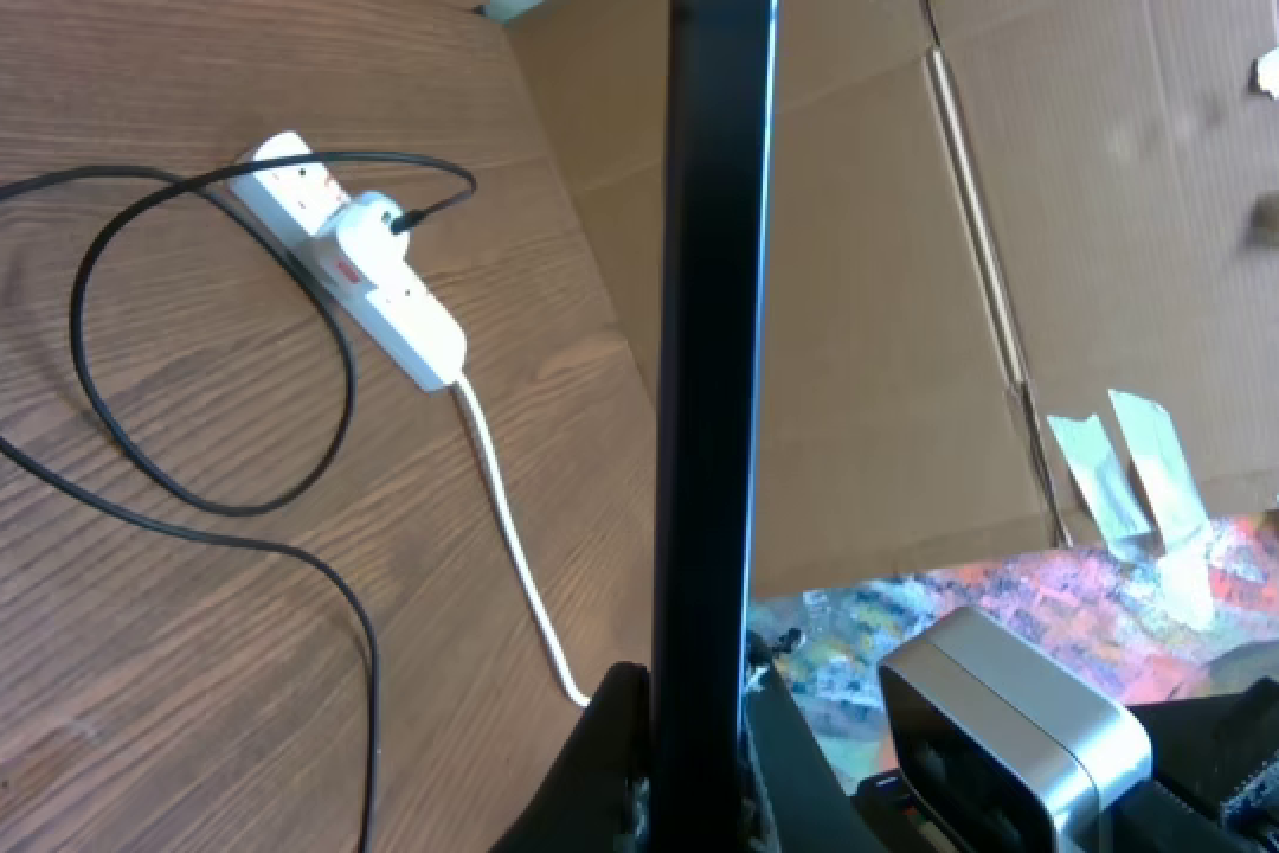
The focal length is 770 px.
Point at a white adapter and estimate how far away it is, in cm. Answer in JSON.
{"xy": [332, 228], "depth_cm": 49.4}
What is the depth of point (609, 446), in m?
0.874
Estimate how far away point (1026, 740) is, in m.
0.127
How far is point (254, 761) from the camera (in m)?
0.401
